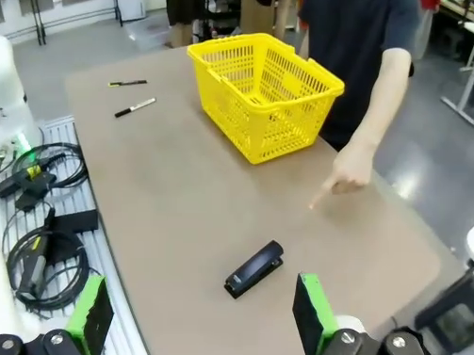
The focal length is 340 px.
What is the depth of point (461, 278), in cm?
122.7
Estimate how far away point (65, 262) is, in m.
0.777
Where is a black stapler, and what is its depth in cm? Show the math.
Pixel: (266, 261)
Opposite edges: (229, 291), (282, 247)
Span in the image = sqrt((282 - 229)^2 + (291 - 247)^2) = 69 px
True span: about 11.8 cm
Distance from the camera = focal length * true span / span in the image = 340 * 11.8 / 69 = 58.1 cm
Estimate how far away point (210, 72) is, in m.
0.760
